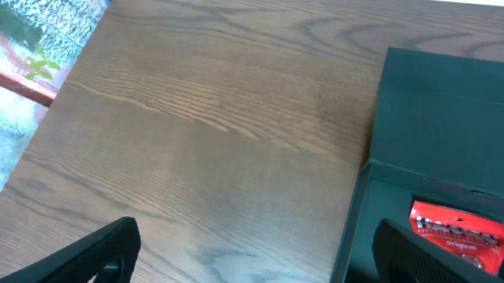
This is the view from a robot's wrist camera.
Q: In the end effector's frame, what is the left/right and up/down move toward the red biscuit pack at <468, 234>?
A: 11.1 in to the right; 7.2 in down
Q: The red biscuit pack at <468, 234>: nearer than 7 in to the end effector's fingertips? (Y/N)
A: N
